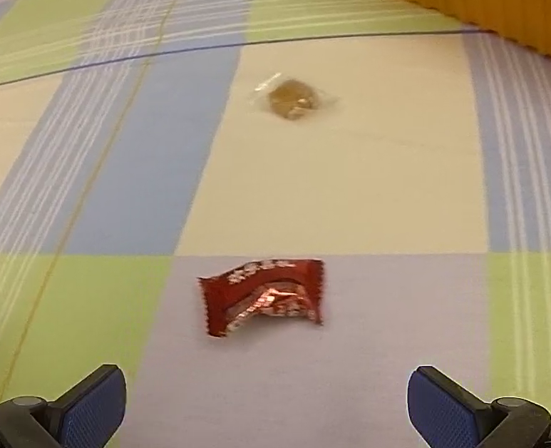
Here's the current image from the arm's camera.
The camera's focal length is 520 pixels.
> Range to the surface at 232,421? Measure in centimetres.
20.1 centimetres
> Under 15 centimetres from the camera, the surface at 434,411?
yes
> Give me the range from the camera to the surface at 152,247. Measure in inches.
10.4 inches
